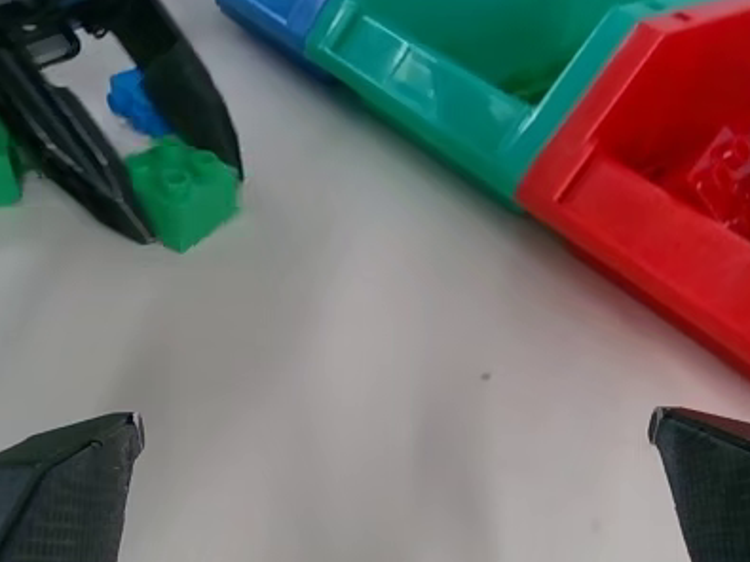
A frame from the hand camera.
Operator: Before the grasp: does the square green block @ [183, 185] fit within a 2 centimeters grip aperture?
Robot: no
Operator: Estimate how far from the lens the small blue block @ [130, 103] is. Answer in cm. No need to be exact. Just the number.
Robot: 29
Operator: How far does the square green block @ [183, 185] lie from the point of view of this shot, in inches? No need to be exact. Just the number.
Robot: 9
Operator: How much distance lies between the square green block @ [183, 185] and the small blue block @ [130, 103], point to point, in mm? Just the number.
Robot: 74
